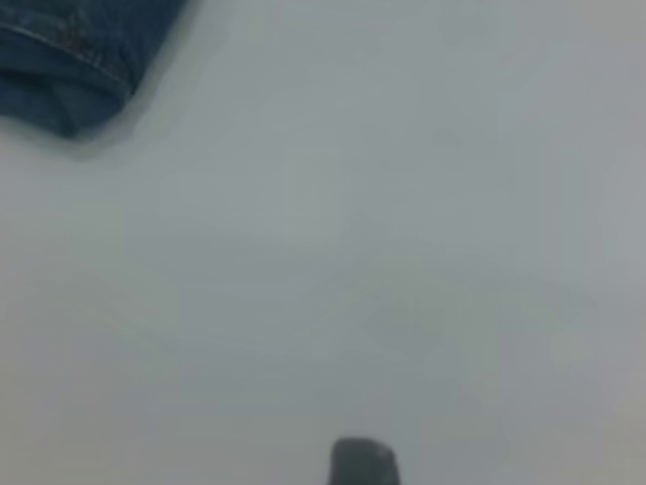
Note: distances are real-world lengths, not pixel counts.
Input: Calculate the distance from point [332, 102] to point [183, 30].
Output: Roughly 0.092 meters.
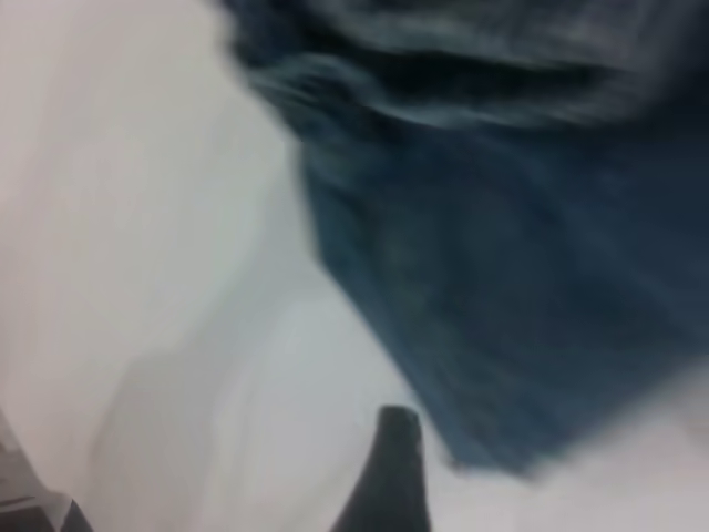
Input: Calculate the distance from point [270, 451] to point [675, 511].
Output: Roughly 0.192 meters.
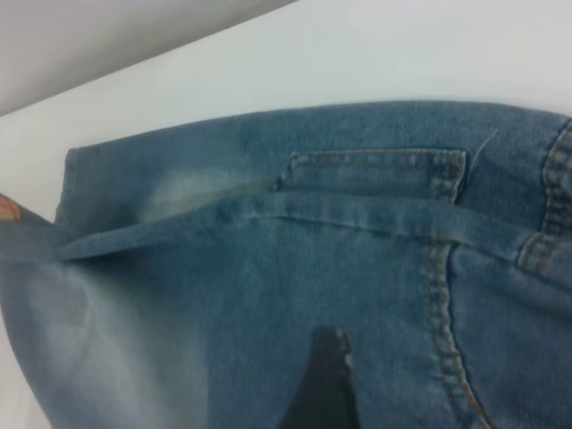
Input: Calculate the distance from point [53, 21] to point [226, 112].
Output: Roughly 0.225 meters.
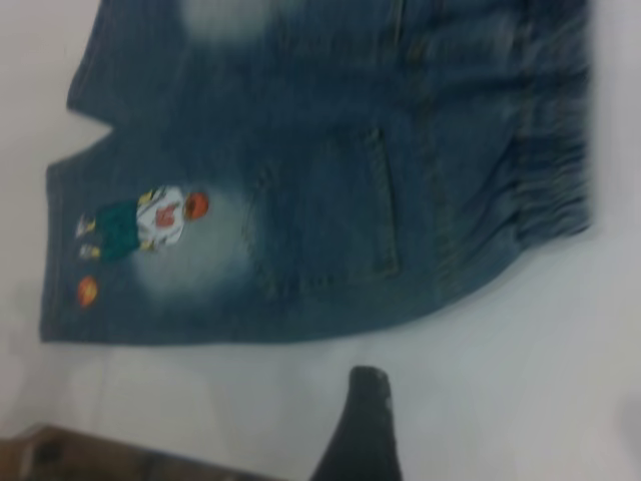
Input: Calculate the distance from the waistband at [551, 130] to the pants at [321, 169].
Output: Roughly 0.168 meters.
